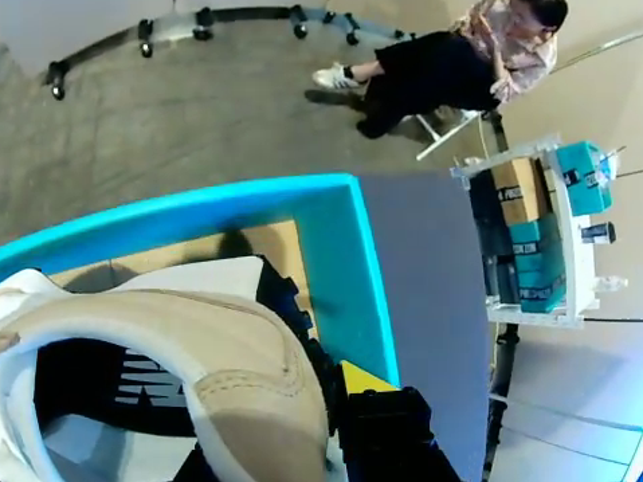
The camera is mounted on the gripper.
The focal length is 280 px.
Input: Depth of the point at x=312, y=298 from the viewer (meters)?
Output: 0.31
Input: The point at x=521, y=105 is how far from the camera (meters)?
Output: 1.52
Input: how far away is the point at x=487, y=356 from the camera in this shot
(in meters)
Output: 0.43
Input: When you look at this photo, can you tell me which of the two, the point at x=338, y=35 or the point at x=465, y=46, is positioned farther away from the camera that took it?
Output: point at x=338, y=35
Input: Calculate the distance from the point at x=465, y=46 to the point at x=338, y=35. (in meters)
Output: 0.93
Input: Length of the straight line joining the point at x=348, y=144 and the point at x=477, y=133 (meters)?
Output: 1.14
